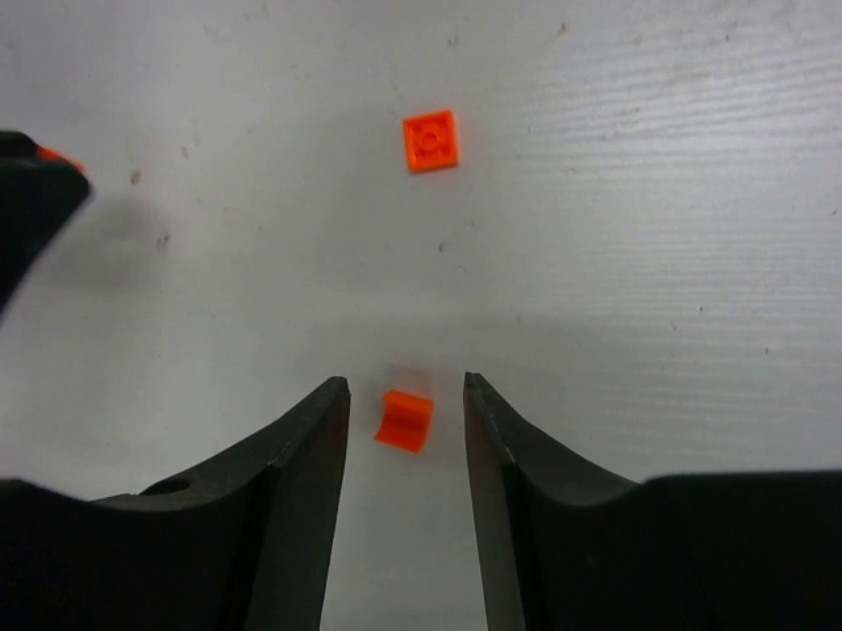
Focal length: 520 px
The location of the orange lego at (408, 414): how do I move the orange square at (430, 143) there, using the camera's left/right, up/down and forward/back? A rough figure will do.
Answer:
7 millimeters left, 87 millimeters down and 11 millimeters forward
Does the orange lego at (408, 414) measure less than 40 millimeters in width?
Answer:
yes
